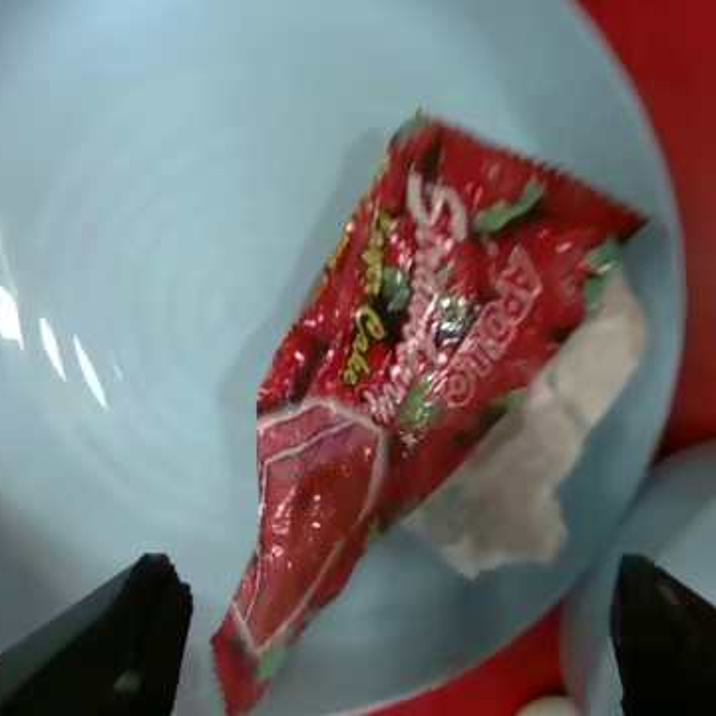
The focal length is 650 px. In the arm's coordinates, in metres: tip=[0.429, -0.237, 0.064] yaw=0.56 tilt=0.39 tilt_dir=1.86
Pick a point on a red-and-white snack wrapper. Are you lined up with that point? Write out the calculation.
Red-and-white snack wrapper: at (400, 378)
Spot straight below the gripper: (376, 512)
Offset right in the picture ≈ 0.005 m
Offset up in the picture ≈ 0.026 m
Picture right, in the arm's axes = (cos(yaw), sin(yaw)) = (cos(0.56), sin(0.56)) = (0.847, 0.531)
Picture up, in the arm's axes = (-sin(yaw), cos(yaw)) = (-0.531, 0.847)
Move = offset right * picture right + offset up * picture up = 0.005 * (0.847, 0.531) + 0.026 * (-0.531, 0.847) = (-0.010, 0.025) m
New position = tip + move = (0.429, -0.237) + (-0.010, 0.025) = (0.419, -0.212) m
Distance to move = sqrt((-0.010)^2 + 0.025^2) = 0.027 m
Lined up (within 0.02 m)? 0.027 >= 0.02, so no
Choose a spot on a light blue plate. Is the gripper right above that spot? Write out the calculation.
Light blue plate: at (64, 261)
Spot straight below the gripper: (376, 512)
Offset right in the picture ≈ -0.069 m
Offset up in the picture ≈ 0.052 m
Picture right, in the arm's axes = (cos(yaw), sin(yaw)) = (cos(0.56), sin(0.56)) = (0.847, 0.531)
Picture up, in the arm's axes = (-sin(yaw), cos(yaw)) = (-0.531, 0.847)
Move = offset right * picture right + offset up * picture up = -0.069 * (0.847, 0.531) + 0.052 * (-0.531, 0.847) = (-0.086, 0.007) m
New position = tip + move = (0.429, -0.237) + (-0.086, 0.007) = (0.343, -0.230) m
Distance to move = sqrt((-0.086)^2 + 0.007^2) = 0.086 m
Lined up (within 0.02 m)? 0.086 >= 0.02, so no
